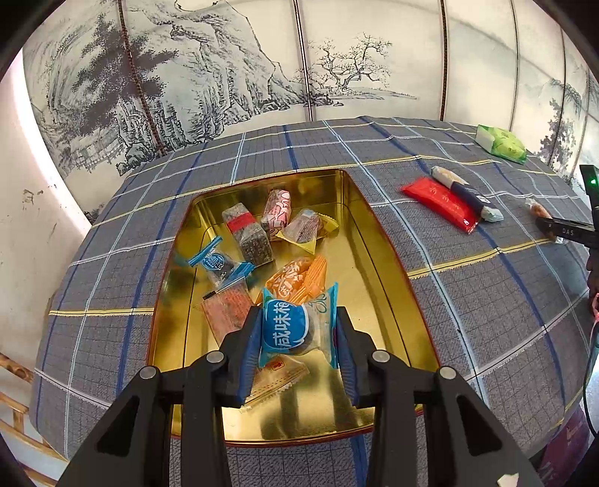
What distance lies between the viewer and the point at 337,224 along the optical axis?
255 millimetres

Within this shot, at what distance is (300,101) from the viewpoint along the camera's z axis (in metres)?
0.601

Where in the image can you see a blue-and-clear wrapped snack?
[295,326]

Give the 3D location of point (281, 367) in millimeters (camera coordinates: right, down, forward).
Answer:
(-12, 79, 147)

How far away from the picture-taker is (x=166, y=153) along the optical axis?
618 millimetres

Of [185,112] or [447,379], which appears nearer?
[447,379]

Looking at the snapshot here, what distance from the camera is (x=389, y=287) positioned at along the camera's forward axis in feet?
0.563

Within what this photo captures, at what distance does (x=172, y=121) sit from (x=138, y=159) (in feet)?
0.594

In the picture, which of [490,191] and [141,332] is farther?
[490,191]

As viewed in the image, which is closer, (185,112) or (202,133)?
(185,112)

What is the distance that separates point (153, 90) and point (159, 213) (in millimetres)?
484

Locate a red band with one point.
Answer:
[240, 222]

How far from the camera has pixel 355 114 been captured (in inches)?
25.13

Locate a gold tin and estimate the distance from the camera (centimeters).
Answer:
[377,240], 18.4 centimeters

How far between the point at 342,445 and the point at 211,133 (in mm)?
779

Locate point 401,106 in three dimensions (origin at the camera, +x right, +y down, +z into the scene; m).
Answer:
(0.353, -0.503, 0.607)

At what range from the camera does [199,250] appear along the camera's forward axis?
0.240 metres

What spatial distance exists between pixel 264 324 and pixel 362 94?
0.759 m

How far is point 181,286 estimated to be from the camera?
188 mm

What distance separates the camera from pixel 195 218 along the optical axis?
0.238 metres
